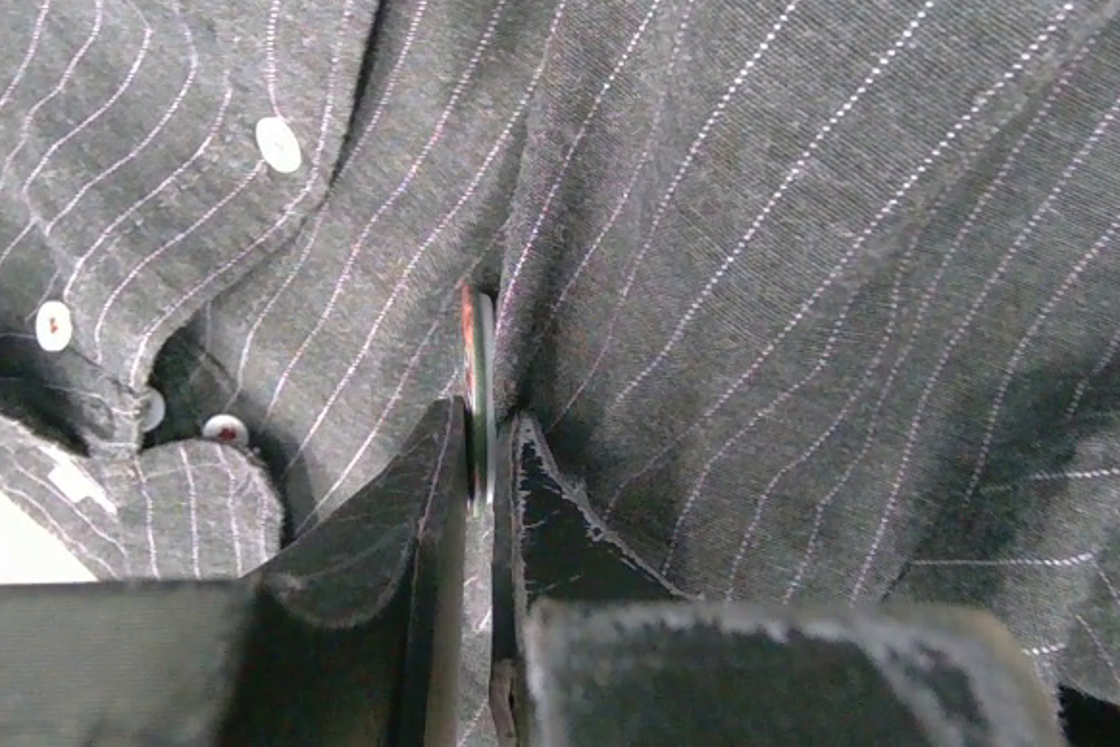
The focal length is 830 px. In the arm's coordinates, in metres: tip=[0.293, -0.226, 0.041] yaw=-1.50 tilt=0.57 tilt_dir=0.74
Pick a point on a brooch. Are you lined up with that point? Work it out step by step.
Brooch: at (474, 343)
Spot straight below the gripper: (519, 387)
Error right in the picture ~ -0.005 m
Error up in the picture ~ 0.014 m
Picture right, in the arm's axes = (cos(yaw), sin(yaw)) = (cos(-1.50), sin(-1.50)) = (0.071, -0.997)
Picture up, in the arm's axes = (-sin(yaw), cos(yaw)) = (0.997, 0.071)
Move = error right * picture right + error up * picture up = -0.005 * (0.071, -0.997) + 0.014 * (0.997, 0.071) = (0.014, 0.006) m
Target = tip + move = (0.293, -0.226) + (0.014, 0.006) = (0.307, -0.220) m
Length of the move = sqrt(0.014**2 + 0.006**2) = 0.015 m
Lined up (within 0.02 m)? 0.015 < 0.02, so yes
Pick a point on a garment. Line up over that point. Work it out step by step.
Garment: at (895, 170)
Spot straight below the gripper: (519, 387)
Error right in the picture ~ 0.058 m
Error up in the picture ~ 0.054 m
Picture right, in the arm's axes = (cos(yaw), sin(yaw)) = (cos(-1.50), sin(-1.50)) = (0.071, -0.997)
Picture up, in the arm's axes = (-sin(yaw), cos(yaw)) = (0.997, 0.071)
Move = error right * picture right + error up * picture up = 0.058 * (0.071, -0.997) + 0.054 * (0.997, 0.071) = (0.058, -0.054) m
Target = tip + move = (0.293, -0.226) + (0.058, -0.054) = (0.351, -0.280) m
Length of the move = sqrt(0.058**2 + (-0.054)**2) = 0.079 m
Lined up to begin with (within 0.02 m)? 0.079 >= 0.02, so no
